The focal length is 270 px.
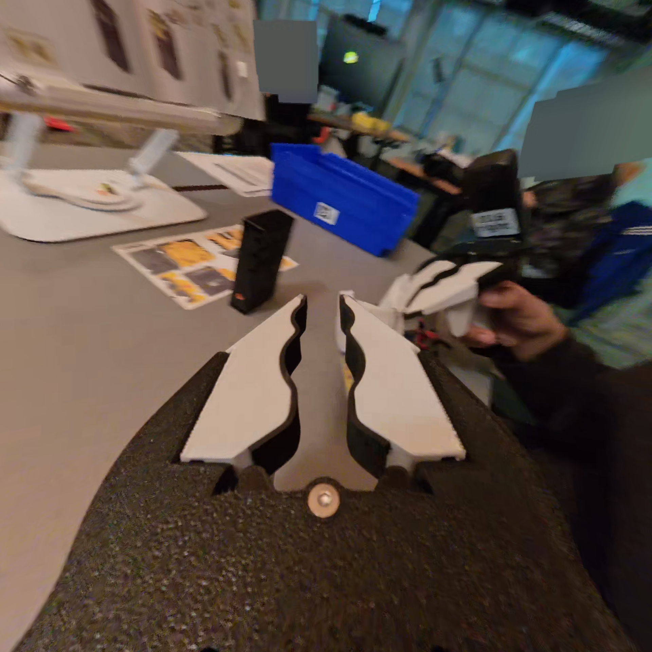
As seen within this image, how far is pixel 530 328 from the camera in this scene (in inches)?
11.64

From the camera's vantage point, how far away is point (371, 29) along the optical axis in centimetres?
485.4

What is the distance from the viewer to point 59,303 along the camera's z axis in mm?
239

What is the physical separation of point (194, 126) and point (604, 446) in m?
0.554

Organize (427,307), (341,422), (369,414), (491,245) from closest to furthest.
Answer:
1. (369,414)
2. (427,307)
3. (341,422)
4. (491,245)

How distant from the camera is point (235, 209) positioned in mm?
494

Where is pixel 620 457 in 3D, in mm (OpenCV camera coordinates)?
(249, 111, 231)

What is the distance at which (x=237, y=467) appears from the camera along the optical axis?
0.206 ft

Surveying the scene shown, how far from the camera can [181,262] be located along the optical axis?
33.7 cm

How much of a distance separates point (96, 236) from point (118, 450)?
26.9 centimetres

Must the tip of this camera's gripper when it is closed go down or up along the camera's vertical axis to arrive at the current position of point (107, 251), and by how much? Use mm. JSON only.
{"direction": "up", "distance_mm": 70}

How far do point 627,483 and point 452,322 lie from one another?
0.573 ft

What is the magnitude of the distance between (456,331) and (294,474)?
187 mm

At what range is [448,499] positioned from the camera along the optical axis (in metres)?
0.056

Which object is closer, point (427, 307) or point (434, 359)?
point (434, 359)

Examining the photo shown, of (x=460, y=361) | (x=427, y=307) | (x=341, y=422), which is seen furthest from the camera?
(x=460, y=361)

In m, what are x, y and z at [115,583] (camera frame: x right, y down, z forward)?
(-0.032, 0.039, 0.042)

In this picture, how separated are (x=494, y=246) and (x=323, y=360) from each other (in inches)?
8.24

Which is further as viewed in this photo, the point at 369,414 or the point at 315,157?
the point at 315,157

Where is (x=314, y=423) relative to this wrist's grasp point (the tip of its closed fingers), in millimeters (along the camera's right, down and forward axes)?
(-10, 100, 87)

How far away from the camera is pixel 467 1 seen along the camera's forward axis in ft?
15.392

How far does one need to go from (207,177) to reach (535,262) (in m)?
1.870

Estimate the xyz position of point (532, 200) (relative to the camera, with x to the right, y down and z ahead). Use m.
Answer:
(1.237, -0.749, 1.637)

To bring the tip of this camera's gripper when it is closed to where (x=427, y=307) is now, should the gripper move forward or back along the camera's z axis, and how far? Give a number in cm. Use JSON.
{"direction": "forward", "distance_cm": 7.0}

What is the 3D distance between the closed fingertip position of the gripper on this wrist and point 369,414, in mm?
89

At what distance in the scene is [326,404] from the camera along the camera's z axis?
0.258 m
